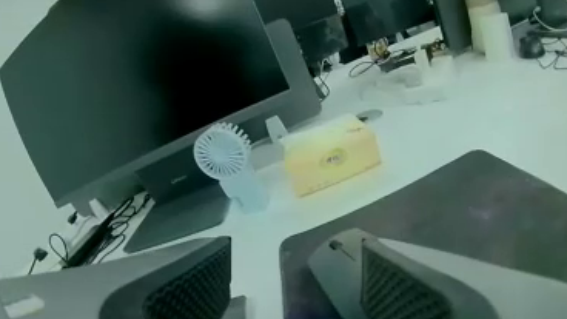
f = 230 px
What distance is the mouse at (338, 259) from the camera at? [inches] Close to 6.5 in.
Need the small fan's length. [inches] Roughly 4.9 in.
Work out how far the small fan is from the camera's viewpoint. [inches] It's roughly 11.2 in from the lens.
